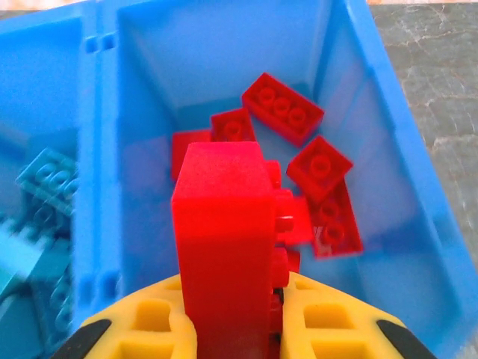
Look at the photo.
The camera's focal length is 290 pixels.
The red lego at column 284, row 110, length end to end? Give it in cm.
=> 7 centimeters.
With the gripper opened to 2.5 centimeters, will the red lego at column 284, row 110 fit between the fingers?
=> Nope.
